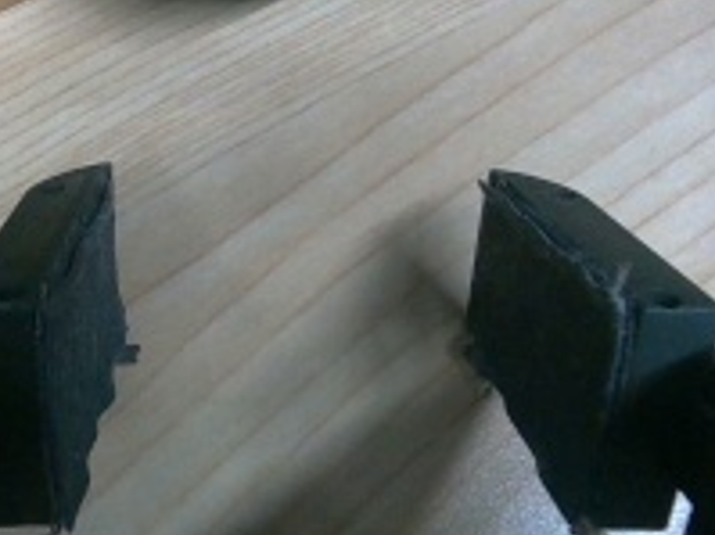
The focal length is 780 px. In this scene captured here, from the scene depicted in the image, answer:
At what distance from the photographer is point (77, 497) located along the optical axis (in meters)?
0.075

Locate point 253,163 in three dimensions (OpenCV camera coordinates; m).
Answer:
(-0.016, -0.016, 0.118)

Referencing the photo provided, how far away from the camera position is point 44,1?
12.2 centimetres

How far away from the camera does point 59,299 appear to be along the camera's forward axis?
68mm

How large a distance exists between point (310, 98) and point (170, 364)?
0.048 metres

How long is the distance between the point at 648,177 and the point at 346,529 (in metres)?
0.071

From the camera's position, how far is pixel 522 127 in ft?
0.419

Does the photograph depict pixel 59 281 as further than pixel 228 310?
No

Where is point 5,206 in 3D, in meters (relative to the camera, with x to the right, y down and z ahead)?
(-0.052, -0.009, 0.108)

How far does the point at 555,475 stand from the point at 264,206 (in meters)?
0.054

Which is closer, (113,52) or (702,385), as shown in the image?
(702,385)

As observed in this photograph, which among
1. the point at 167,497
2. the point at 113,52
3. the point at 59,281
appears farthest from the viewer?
the point at 113,52

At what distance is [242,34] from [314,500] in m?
0.074

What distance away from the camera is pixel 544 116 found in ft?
0.424

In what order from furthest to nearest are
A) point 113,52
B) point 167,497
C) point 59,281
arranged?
point 113,52, point 167,497, point 59,281

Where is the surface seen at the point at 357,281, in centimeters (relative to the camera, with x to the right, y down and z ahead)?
(-0.1, 0.2, 11.3)

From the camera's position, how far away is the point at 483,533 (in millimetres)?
104

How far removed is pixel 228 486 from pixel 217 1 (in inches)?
3.08

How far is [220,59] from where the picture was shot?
0.405ft

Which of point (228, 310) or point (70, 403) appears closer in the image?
point (70, 403)

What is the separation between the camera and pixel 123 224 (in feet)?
0.362

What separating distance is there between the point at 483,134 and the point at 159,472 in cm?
7.0

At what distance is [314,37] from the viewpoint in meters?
0.128
